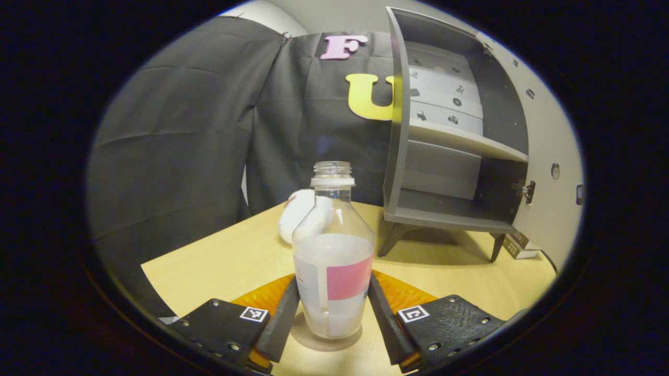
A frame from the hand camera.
Is point <240, 235> further away from the camera than point <338, 200>? (yes/no)
=> Yes.
I'm trying to figure out if point <361, 163> or point <370, 238> is closer to the camera. Which?
=> Point <370, 238>.
Give the depth of point <284, 220> relative to the camera. (in cm) A rough figure will do.
=> About 36 cm.
What's the range from the camera to point <423, 79>? (in cm) A rough figure will do.
=> About 43 cm.
From this vantage point, how far off is point <403, 158>? (in cm) A rough figure will do.
=> About 27 cm.
How far from point <284, 220> is point <370, 238>? (in cm) A rough figure will do.
=> About 29 cm.
